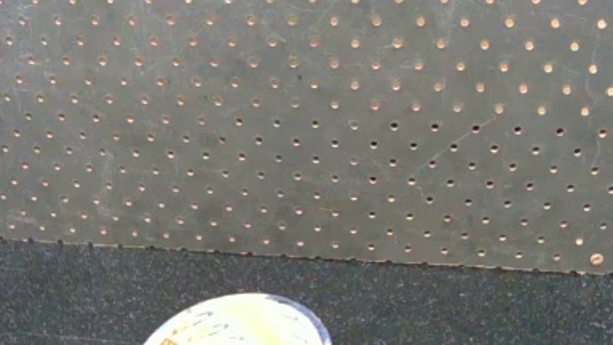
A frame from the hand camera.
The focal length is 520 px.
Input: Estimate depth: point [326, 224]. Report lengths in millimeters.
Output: 368
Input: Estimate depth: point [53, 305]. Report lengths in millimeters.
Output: 352
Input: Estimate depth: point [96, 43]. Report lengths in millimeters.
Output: 350
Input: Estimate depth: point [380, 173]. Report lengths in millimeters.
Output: 346
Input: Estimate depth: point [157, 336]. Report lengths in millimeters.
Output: 248
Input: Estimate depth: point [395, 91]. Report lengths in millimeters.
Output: 324
